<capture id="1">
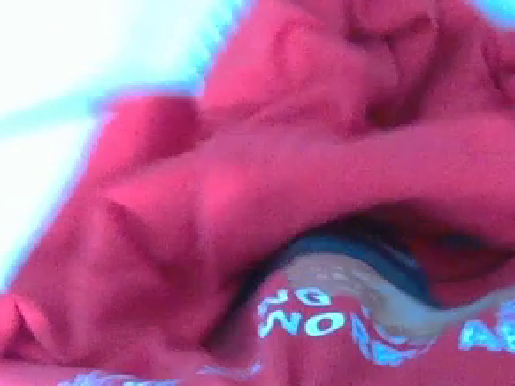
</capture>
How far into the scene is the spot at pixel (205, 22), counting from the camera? Somewhere near 30.7cm.
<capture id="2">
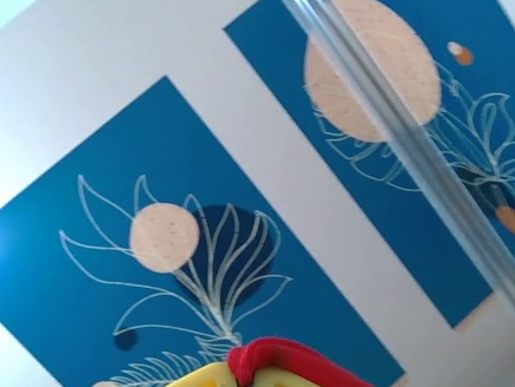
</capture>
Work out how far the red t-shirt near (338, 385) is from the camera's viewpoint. Close to 7.9cm.
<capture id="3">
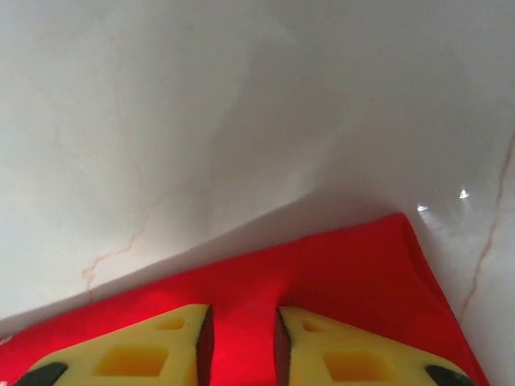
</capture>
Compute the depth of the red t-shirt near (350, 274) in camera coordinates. About 8.3cm.
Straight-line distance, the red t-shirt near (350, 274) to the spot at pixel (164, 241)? I'd say 4.7cm.
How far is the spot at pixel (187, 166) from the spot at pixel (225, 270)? 2.7cm
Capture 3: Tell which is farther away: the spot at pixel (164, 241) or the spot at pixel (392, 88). The spot at pixel (164, 241) is further.
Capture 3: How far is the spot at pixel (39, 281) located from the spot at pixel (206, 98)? 8.8cm or so.
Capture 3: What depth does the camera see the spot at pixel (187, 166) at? 8.7cm or so.
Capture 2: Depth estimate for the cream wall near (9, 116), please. The camera is 63.9cm from the cream wall near (9, 116).
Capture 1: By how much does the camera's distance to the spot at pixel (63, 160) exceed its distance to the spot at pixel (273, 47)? Approximately 14.6cm.
